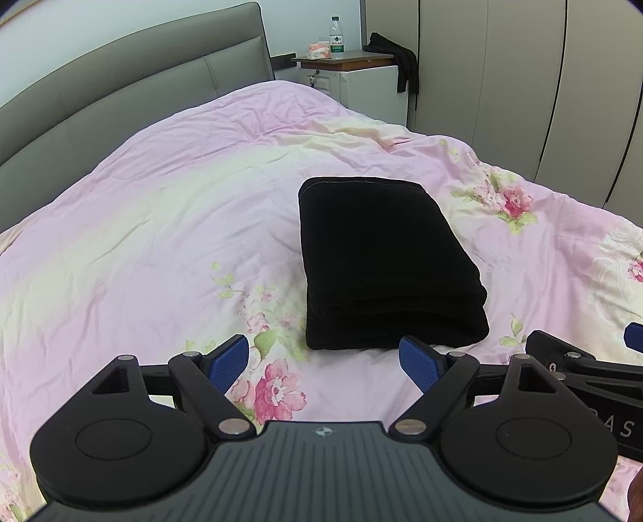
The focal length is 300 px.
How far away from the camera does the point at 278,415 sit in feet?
1.096

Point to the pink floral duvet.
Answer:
(160,224)

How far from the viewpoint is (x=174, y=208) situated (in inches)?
24.81

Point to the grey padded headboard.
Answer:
[120,92]

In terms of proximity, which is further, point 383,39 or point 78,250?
point 383,39

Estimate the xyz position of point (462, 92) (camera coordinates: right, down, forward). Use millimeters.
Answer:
(828, -1014, 1389)

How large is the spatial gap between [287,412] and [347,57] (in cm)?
157.4

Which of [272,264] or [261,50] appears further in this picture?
[261,50]

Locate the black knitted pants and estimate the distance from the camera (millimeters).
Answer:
(382, 261), 363 millimeters

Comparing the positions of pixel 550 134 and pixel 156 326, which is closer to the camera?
pixel 156 326

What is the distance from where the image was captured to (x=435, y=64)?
1392 mm

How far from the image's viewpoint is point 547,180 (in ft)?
4.146

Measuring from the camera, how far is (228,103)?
91.0cm

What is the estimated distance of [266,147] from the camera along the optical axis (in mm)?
819

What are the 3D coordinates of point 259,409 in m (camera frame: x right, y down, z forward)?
(-0.077, 0.179, 0.342)

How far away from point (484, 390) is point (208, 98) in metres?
1.391

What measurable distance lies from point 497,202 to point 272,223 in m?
0.491

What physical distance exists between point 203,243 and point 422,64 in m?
1.734

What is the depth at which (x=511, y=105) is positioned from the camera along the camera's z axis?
3.924 ft

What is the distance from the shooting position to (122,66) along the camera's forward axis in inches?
32.58
